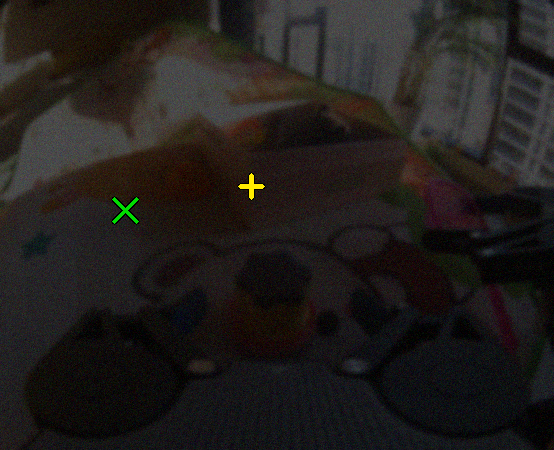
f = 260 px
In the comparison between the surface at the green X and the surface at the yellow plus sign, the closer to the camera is the surface at the yellow plus sign.
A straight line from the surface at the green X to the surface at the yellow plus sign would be 15 centimetres long.
